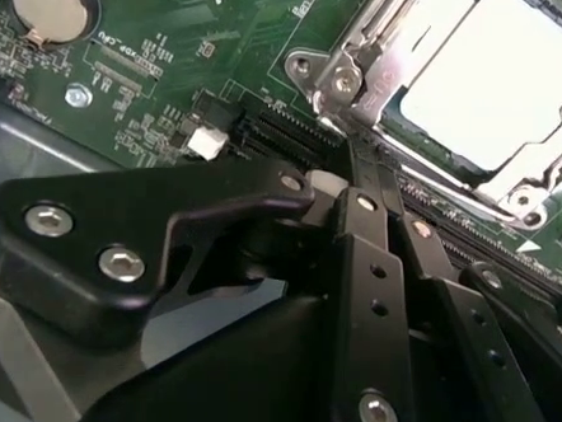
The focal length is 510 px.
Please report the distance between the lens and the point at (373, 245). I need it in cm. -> 9.9
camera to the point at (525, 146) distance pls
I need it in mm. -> 144
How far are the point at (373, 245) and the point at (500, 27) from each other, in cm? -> 7.3
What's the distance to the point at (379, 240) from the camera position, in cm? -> 10.6
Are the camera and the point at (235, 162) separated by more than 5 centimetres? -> Yes.
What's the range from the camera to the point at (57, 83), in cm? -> 15.9
